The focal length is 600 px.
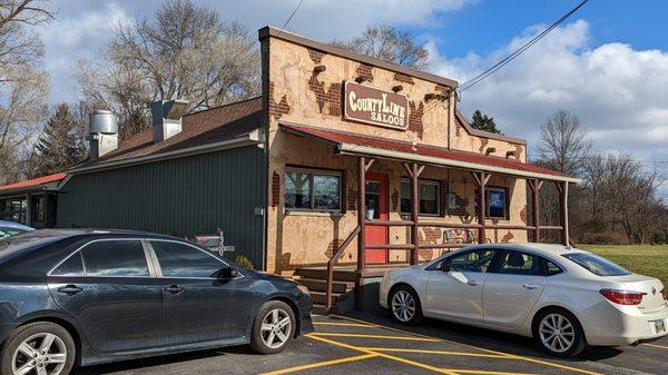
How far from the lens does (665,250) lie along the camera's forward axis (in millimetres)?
36094

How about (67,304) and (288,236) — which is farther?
(288,236)

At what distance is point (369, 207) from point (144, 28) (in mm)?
33925

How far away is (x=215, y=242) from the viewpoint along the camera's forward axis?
40.9ft

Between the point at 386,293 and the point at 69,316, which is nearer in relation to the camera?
the point at 69,316

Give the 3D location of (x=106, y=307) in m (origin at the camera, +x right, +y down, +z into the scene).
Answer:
(-2.28, 1.21, 6.06)

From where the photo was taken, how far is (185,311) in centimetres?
670

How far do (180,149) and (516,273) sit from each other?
890 cm

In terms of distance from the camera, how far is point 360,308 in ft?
37.8

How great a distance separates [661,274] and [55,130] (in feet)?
162

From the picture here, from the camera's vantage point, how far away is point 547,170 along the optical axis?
709 inches

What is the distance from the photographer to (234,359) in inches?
281

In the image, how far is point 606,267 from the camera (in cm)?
863

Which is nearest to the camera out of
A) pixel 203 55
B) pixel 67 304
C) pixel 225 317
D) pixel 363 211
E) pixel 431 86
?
pixel 67 304

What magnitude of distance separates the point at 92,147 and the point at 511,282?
688 inches

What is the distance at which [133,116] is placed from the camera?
41938mm

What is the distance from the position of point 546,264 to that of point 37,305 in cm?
653

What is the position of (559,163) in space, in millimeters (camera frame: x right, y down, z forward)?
(24280, -2638, 65062)

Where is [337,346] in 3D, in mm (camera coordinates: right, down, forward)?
(53, 2178, 8266)

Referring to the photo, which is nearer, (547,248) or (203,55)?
(547,248)

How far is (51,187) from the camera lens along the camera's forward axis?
21.0m

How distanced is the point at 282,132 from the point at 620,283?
7366mm

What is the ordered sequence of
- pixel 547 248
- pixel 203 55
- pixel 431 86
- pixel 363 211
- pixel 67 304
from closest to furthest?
pixel 67 304 < pixel 547 248 < pixel 363 211 < pixel 431 86 < pixel 203 55
